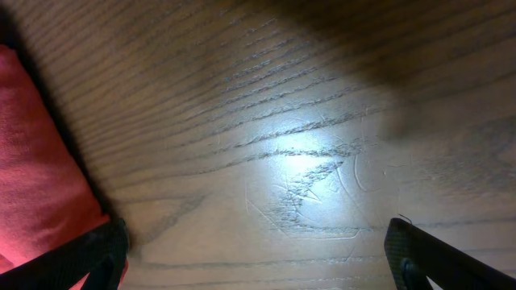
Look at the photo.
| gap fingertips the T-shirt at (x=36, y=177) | 13.8 cm. |
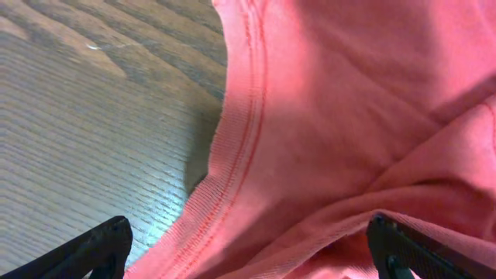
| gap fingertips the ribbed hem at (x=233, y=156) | 4.9 cm. |
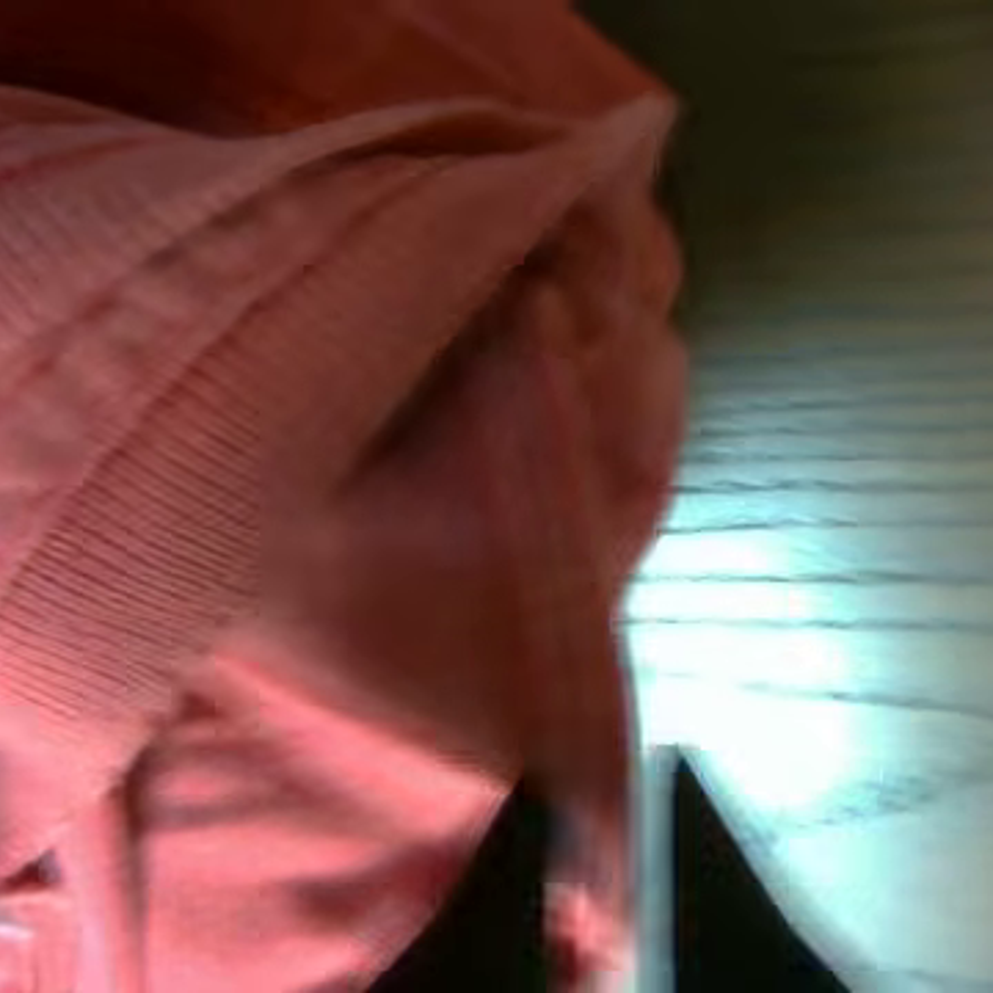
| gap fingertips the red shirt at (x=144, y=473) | 5.7 cm. |
